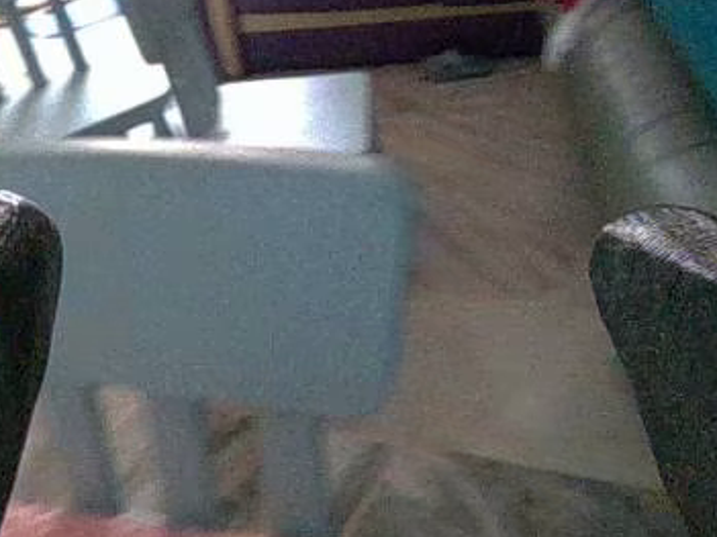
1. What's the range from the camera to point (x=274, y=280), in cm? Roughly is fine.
Approximately 50 cm
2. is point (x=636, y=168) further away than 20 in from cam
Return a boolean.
True
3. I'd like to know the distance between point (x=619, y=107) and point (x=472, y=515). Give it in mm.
Approximately 492 mm
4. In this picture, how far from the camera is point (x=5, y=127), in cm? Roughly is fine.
Approximately 131 cm
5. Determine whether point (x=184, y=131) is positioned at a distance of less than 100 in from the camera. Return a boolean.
True
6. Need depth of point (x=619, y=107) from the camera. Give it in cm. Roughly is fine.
Approximately 95 cm
